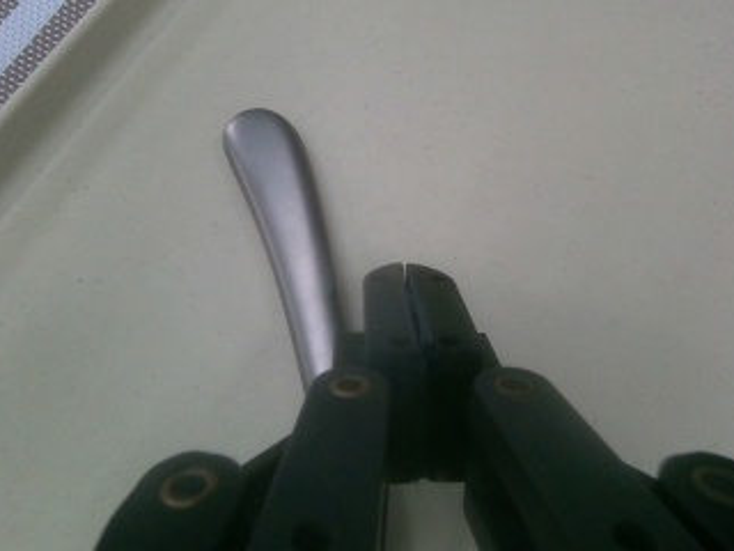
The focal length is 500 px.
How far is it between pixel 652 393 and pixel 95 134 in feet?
0.495

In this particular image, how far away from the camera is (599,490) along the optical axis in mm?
53

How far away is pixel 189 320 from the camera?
0.379ft

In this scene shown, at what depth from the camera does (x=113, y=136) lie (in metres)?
0.128

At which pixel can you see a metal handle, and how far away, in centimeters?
(285, 230), 12.0 centimeters

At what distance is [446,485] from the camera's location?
0.107m

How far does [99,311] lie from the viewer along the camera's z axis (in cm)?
11.5

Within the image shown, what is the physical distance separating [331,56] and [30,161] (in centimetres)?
8.3

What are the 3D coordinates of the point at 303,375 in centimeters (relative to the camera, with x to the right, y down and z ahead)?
(-1.4, 2.1, 10.7)

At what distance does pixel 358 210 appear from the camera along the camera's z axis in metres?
0.125

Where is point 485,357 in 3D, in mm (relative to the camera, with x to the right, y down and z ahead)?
(19, 13, 81)

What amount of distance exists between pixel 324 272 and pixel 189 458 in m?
0.061

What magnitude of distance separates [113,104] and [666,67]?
152 mm

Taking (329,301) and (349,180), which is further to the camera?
(349,180)

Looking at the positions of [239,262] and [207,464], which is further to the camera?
[239,262]

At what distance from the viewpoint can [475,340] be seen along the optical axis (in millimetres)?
79

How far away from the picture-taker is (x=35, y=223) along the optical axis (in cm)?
12.0

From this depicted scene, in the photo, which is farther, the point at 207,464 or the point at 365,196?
the point at 365,196
